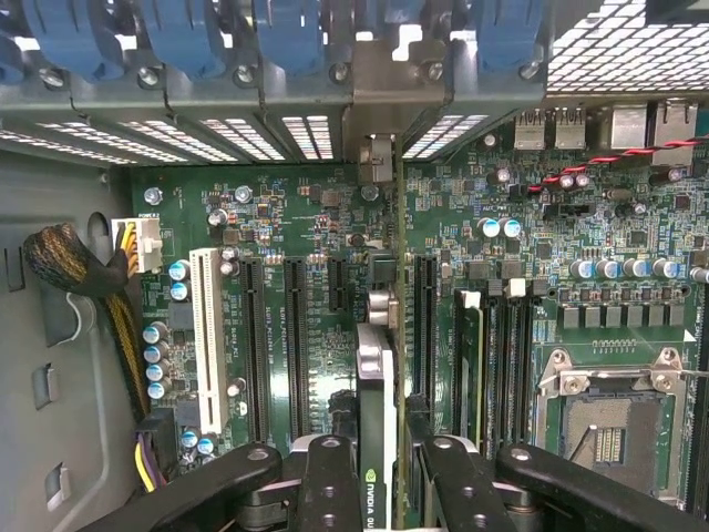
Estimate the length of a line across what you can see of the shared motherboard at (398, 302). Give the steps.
True size ≈ 27.5 cm
Endpoints: (142, 284), (700, 325)
Apparent size = √((700 − 142)² + (325 − 284)²) = 560 px
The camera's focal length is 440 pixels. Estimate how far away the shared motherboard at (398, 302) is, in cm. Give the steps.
Distance = focal length × true size / apparent size = 440 × 27.5 / 560 = 21.6 cm
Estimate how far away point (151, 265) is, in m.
0.193
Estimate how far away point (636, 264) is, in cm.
20.4
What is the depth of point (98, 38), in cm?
8.0
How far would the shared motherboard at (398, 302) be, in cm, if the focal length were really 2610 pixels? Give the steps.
Distance = focal length × true size / apparent size = 2610 × 27.5 / 560 = 128.2 cm
